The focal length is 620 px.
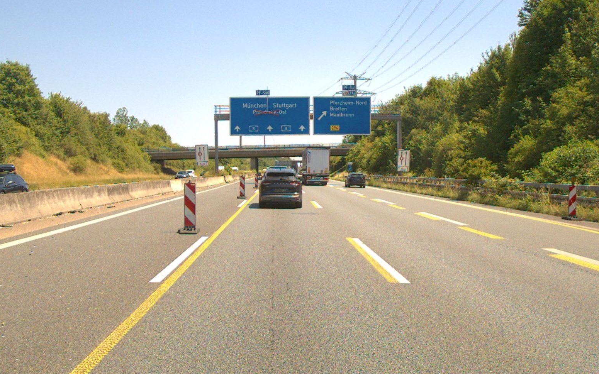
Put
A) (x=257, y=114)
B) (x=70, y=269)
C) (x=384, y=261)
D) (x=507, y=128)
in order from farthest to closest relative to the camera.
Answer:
1. (x=257, y=114)
2. (x=507, y=128)
3. (x=384, y=261)
4. (x=70, y=269)

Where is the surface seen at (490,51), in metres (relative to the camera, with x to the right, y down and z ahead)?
(19.21, -13.02, 62.40)

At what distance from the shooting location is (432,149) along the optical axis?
64.2 meters

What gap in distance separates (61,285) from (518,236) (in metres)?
11.3

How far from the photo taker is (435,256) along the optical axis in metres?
11.7

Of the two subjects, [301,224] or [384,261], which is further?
[301,224]

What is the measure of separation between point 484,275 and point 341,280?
238cm

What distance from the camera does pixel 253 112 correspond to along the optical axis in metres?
72.1

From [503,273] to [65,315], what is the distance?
6.39 metres

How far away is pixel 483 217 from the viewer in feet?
72.8

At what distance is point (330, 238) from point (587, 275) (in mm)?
5927

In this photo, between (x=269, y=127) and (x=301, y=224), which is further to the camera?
(x=269, y=127)

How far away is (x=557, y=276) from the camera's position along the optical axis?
9.45 meters

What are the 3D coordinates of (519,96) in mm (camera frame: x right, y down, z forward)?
(17371, -6839, 49019)

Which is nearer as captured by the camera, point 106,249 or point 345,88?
point 106,249

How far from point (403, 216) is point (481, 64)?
167ft

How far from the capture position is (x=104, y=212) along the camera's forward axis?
71.9 feet

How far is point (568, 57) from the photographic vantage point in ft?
127

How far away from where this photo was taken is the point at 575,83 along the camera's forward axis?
35.0 metres

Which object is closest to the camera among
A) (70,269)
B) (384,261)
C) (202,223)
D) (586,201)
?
(70,269)

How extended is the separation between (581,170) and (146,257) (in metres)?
21.7

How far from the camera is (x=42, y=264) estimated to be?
391 inches

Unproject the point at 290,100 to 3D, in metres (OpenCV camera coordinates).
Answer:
(-1.05, -9.64, 72.25)
